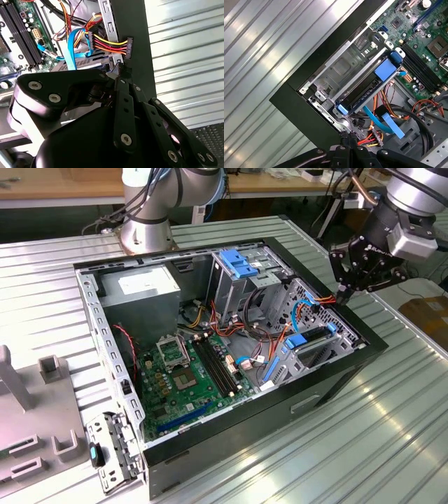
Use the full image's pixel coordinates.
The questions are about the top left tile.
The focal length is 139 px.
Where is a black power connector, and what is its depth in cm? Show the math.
Position in the image: (129, 47)
Endpoints: (127, 59), (130, 37)
Span in the image = sqrt((130 - 127)^2 + (59 - 37)^2) = 22 px
Real span ≈ 2.4 cm
Distance from the camera = focal length * real span / span in the image = 139 * 2.4 / 22 = 15.2 cm
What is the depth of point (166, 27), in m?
0.322
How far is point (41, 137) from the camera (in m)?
0.064
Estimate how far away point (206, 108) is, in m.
0.440
